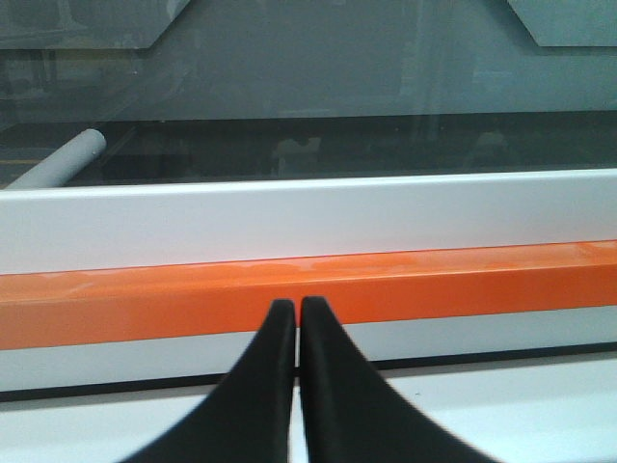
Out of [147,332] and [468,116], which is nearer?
[147,332]

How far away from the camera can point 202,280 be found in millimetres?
206

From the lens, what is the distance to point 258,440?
0.063 metres

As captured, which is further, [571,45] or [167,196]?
[571,45]

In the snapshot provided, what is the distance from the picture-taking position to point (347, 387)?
78 mm

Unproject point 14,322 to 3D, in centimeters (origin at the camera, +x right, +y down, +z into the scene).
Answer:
(-11.5, 4.5, 19.6)

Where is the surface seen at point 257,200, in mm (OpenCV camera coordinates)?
(-17, -5, 211)

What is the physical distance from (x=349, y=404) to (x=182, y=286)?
0.141m

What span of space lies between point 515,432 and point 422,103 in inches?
31.98

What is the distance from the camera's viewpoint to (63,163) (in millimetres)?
540

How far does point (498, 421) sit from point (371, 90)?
0.772m

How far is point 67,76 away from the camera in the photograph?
2.788 feet

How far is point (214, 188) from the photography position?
0.679ft

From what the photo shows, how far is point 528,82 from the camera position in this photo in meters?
0.962

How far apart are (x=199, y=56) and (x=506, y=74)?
574 mm

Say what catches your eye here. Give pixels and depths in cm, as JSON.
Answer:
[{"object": "white cylindrical tube", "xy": [67, 157], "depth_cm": 55.4}]

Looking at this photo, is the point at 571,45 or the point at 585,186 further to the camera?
the point at 571,45

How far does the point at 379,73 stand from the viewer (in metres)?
0.914
